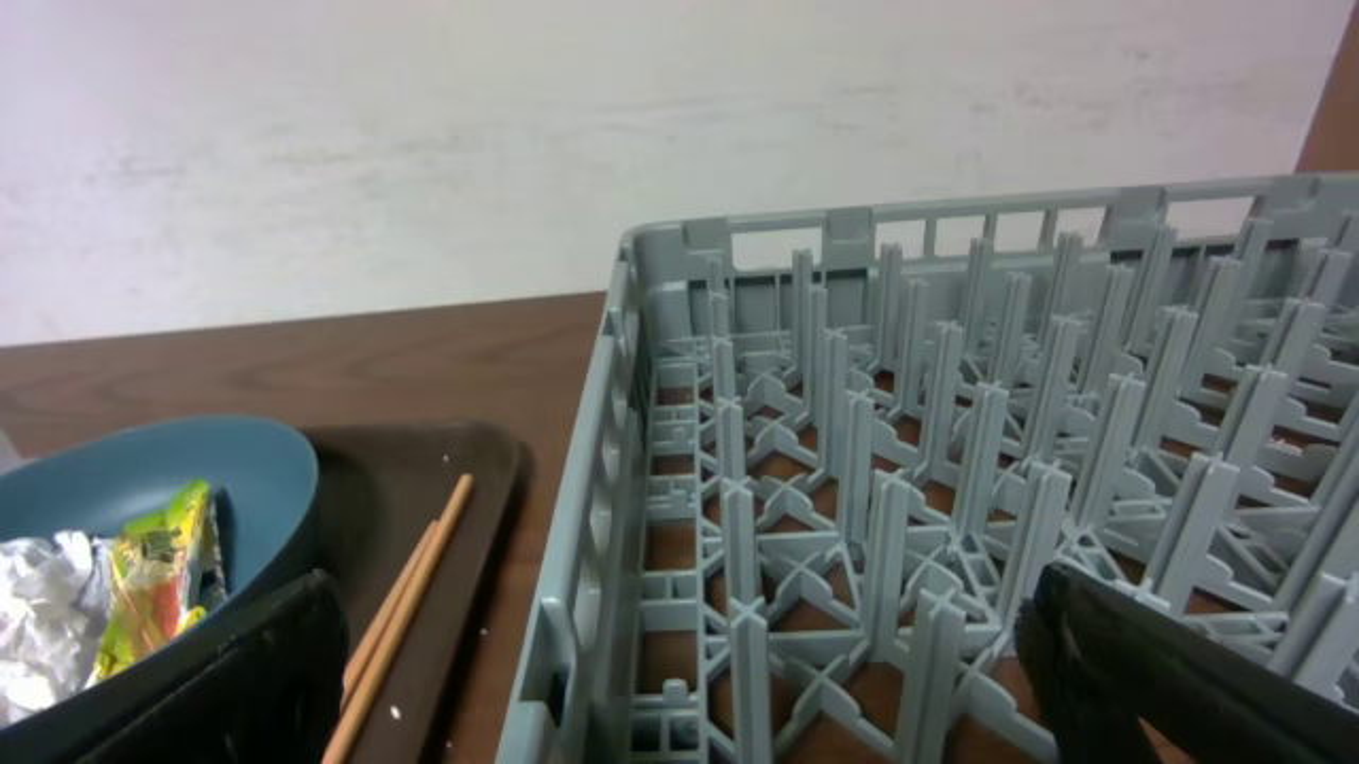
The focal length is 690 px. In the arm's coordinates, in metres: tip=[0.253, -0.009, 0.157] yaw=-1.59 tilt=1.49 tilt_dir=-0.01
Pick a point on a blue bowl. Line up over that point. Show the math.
Blue bowl: at (107, 480)
Going straight down, the gripper lands: below the picture
Gap right in the picture ≈ -0.322 m
Gap up in the picture ≈ 0.228 m
Picture right, in the arm's axes = (cos(yaw), sin(yaw)) = (cos(-1.59), sin(-1.59)) = (-0.019, -1.000)
Picture up, in the arm's axes = (-sin(yaw), cos(yaw)) = (1.000, -0.019)
Move = gap right × picture right + gap up × picture up = -0.322 × (-0.019, -1.000) + 0.228 × (1.000, -0.019) = (0.234, 0.318) m
New position = tip + move = (0.253, -0.009) + (0.234, 0.318) = (0.487, 0.309) m
Length of the move = √(0.234² + 0.318²) = 0.395 m
Lined up to begin with (within 0.02 m)? 0.395 ≥ 0.02, so no
